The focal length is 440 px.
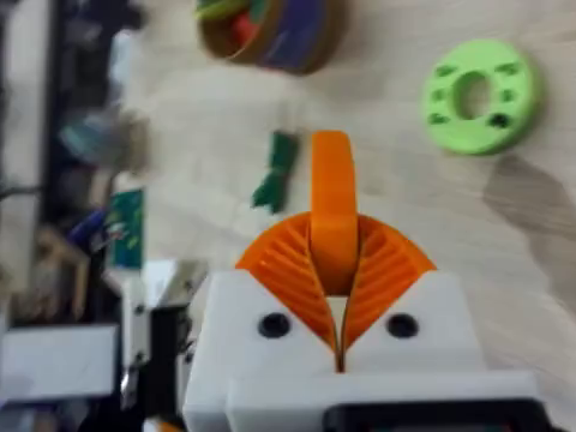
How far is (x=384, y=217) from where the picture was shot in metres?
0.413

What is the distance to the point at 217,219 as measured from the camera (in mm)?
637

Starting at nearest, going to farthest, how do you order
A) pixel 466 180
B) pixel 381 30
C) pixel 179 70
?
pixel 466 180 < pixel 381 30 < pixel 179 70

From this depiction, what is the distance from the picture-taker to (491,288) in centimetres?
33.0

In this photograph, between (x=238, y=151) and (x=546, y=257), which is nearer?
(x=546, y=257)

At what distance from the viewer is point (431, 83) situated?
35.9 centimetres

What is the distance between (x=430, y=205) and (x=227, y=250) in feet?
1.049

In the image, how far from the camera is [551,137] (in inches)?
11.94

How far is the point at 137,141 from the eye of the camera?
0.870 meters

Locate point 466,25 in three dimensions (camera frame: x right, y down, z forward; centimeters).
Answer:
(15.2, -16.3, 36.0)

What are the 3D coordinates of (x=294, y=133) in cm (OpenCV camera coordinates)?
(0.8, -9.8, 52.1)

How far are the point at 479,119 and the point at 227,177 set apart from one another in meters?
0.377

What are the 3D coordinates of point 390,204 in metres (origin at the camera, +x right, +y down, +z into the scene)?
(0.097, -0.011, 0.409)

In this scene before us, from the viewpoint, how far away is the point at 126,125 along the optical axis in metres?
0.896

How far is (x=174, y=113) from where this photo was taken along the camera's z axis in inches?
29.84

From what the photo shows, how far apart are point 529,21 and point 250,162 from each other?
363mm

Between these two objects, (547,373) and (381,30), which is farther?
(381,30)

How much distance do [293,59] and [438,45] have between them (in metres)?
0.148

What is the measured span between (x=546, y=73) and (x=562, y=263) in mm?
140

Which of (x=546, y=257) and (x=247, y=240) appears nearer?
(x=546, y=257)

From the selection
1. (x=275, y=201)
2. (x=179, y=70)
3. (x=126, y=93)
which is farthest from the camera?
(x=126, y=93)

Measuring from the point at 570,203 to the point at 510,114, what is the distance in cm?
7.6

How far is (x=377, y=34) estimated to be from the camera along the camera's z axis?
433mm
